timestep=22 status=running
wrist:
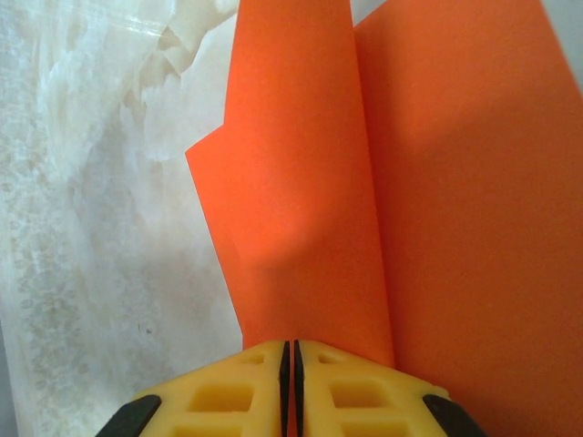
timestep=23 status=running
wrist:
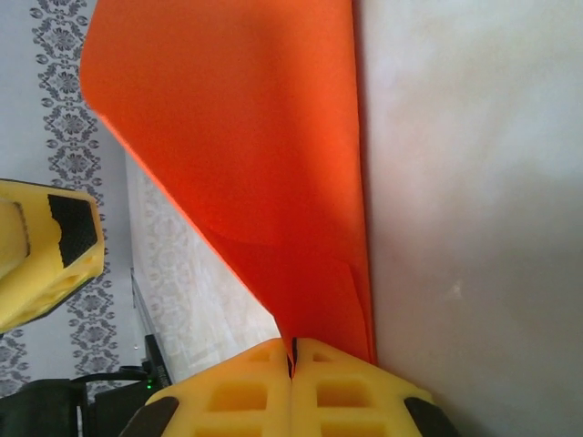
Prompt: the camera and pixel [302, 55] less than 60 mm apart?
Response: No.

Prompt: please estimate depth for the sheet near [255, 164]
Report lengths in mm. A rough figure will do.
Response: 80 mm.

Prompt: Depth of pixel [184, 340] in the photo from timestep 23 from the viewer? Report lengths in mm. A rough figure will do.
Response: Around 277 mm.

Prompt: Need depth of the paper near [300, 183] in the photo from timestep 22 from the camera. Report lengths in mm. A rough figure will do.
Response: Roughly 86 mm.

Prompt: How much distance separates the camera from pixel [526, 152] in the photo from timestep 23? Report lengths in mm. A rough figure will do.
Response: The depth is 49 mm.

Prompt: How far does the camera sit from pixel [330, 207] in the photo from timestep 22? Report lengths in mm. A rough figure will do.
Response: About 80 mm from the camera.

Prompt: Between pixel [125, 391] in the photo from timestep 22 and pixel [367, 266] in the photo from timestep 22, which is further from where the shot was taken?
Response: The more distant is pixel [125, 391] in the photo from timestep 22.

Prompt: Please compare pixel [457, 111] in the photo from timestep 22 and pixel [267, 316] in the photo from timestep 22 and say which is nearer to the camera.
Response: It's pixel [457, 111] in the photo from timestep 22.

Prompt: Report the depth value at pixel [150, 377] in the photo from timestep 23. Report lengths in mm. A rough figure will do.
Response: Pixel [150, 377] in the photo from timestep 23 sits about 377 mm away.

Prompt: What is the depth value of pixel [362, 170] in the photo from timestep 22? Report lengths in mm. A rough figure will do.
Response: The depth is 77 mm.

